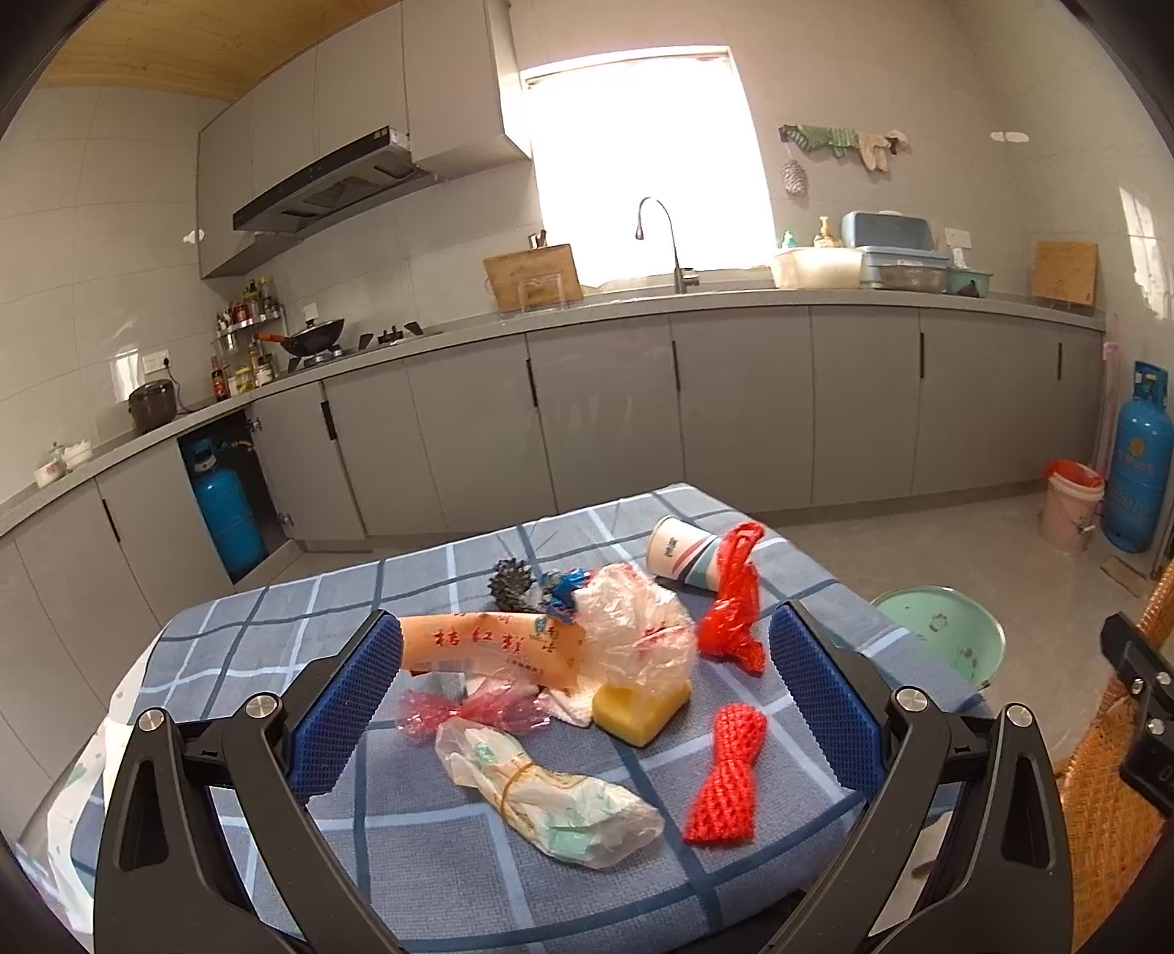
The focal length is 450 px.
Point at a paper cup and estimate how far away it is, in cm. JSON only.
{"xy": [682, 551], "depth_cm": 44.3}
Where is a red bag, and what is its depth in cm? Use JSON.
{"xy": [723, 634], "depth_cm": 34.8}
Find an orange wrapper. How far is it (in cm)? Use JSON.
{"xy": [536, 647], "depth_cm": 32.3}
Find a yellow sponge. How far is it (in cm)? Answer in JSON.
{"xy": [633, 717], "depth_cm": 28.8}
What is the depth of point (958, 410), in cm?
114.0
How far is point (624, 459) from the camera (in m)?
1.406
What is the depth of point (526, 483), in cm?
149.0
